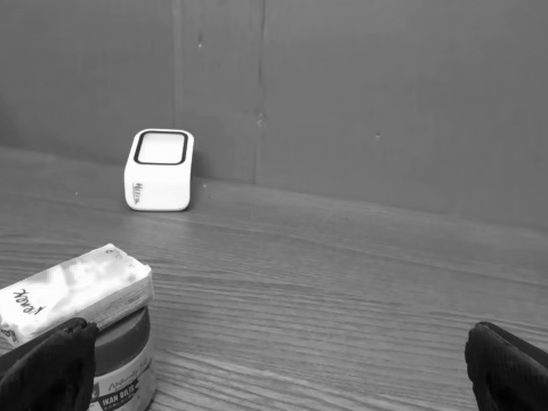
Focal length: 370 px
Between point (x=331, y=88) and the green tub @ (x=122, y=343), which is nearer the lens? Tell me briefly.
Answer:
the green tub @ (x=122, y=343)
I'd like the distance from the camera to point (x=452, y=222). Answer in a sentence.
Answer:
The depth is 57.7 cm.
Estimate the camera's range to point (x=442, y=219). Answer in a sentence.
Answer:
It's about 58.3 cm away.
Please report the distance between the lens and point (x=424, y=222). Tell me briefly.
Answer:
Around 57.4 cm.
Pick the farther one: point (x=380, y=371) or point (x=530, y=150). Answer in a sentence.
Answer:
It's point (x=530, y=150).
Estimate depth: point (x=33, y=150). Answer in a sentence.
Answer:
That's 73.4 cm.
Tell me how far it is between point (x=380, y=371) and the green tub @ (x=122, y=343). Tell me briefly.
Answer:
Estimated: 20.8 cm.
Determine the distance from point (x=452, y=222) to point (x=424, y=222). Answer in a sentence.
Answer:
They're about 4.8 cm apart.
